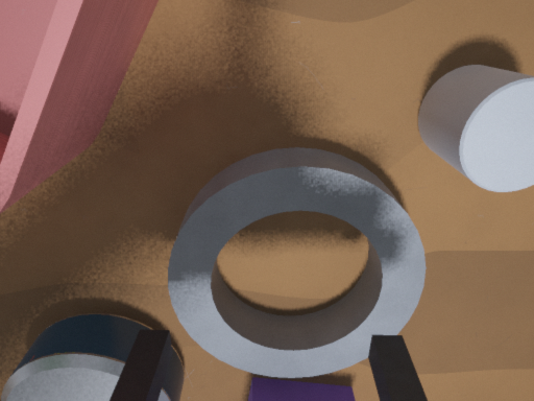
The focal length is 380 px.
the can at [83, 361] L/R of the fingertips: left
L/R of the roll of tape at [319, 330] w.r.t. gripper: right
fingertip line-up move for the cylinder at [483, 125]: right 6.9 centimeters, up 7.5 centimeters
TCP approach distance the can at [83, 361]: 2.1 centimeters
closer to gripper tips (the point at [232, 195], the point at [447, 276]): the point at [232, 195]
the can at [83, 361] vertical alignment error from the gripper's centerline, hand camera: down 3.5 centimeters
